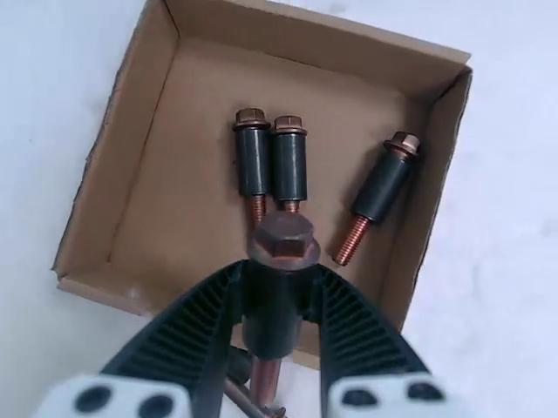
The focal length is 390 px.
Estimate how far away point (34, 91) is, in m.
0.229
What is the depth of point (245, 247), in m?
0.217
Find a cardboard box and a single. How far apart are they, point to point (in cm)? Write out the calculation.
Cardboard box: pixel (336, 44), depth ≈ 19.7 cm
Single: pixel (384, 186), depth ≈ 20.0 cm
Difference across the image ≈ 7.5 cm
Depth difference = 20.0 − 19.7 = 0.3 cm
Distance = √(difference across the image² + depth difference²) = √(7.5² + 0.3²) = 7.5 cm
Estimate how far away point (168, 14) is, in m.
0.215
